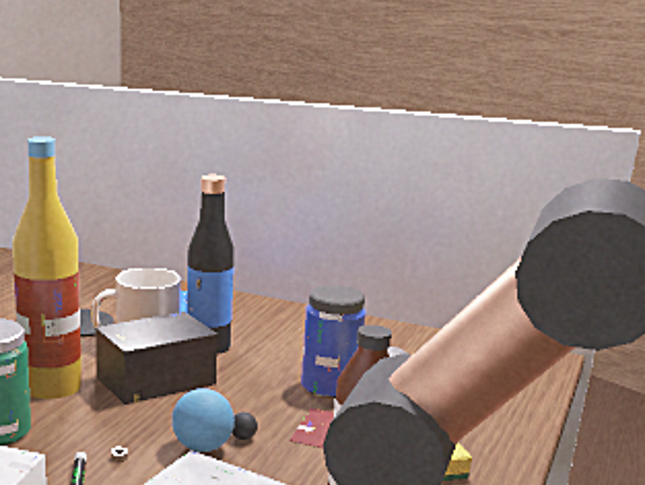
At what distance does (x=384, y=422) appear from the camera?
0.660 metres

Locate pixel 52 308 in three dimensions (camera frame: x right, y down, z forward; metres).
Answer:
(-0.306, 0.074, 1.020)

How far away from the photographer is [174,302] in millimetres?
1193

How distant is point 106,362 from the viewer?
3.548 feet

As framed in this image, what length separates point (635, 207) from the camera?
24.08 inches

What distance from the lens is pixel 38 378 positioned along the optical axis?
3.419ft

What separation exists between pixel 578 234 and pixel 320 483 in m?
0.441

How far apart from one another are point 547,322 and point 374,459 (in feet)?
0.512

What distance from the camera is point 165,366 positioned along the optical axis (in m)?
1.074

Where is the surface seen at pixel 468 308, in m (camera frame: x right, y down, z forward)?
(0.097, 0.047, 0.664)

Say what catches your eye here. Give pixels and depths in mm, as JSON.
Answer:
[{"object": "bottle", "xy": [211, 265], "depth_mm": 1176}]

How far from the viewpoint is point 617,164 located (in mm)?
1237

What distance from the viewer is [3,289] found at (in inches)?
54.76

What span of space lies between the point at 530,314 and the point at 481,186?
698 mm
